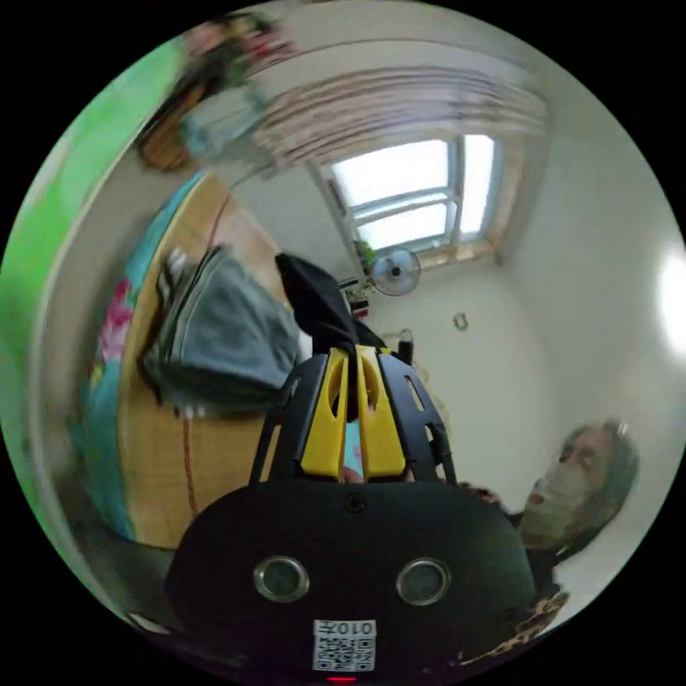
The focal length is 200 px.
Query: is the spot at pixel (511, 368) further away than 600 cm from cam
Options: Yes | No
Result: No
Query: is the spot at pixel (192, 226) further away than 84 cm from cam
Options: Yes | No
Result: No
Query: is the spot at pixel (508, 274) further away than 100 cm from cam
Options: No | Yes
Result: Yes
